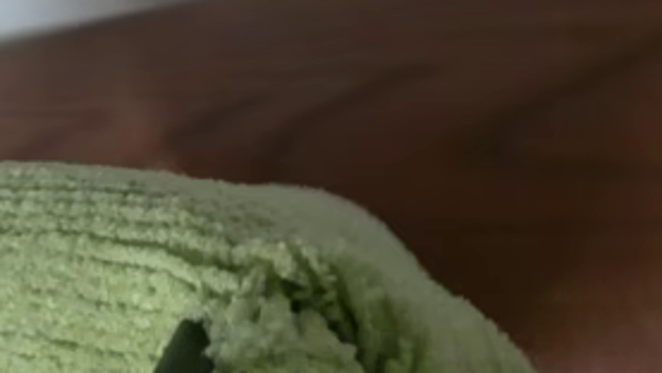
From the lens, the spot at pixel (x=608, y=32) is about 13.0 inches away.
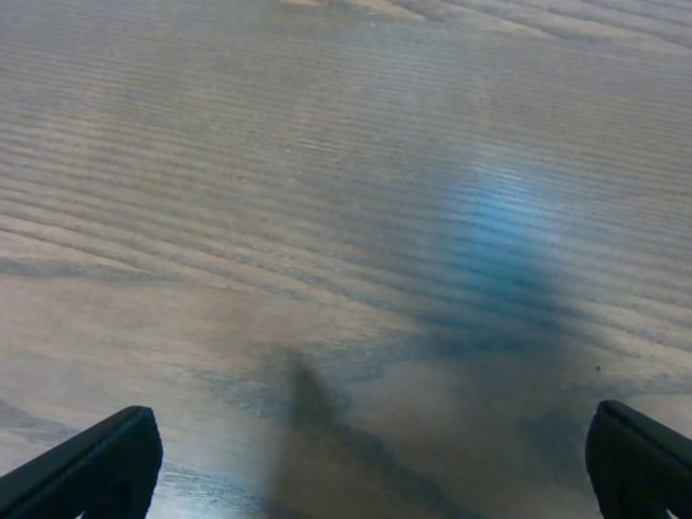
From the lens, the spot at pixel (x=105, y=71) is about 10.0 inches away.
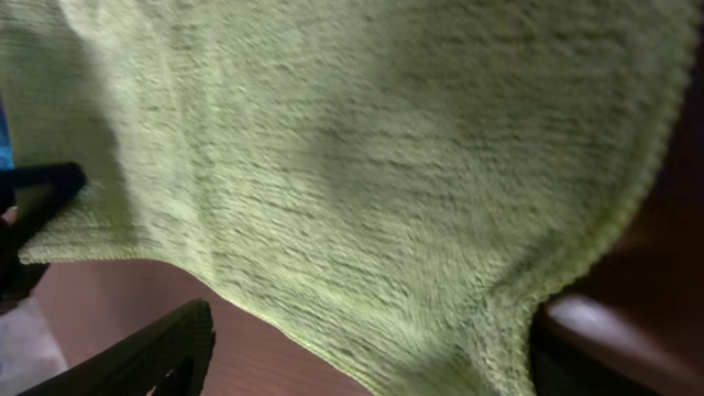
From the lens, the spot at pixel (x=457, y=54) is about 3.1 inches away.
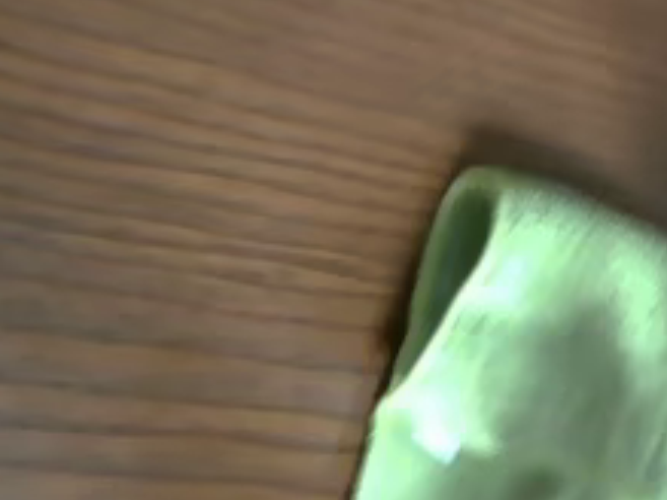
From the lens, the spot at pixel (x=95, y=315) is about 8.7 inches away.
